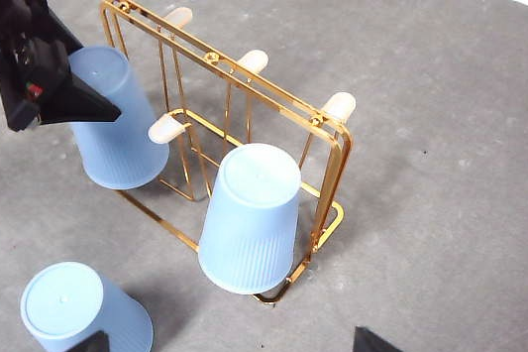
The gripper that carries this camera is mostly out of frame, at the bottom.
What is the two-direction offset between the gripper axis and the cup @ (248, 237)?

Right: 11mm; down: 39mm

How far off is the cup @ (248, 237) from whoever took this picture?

306mm

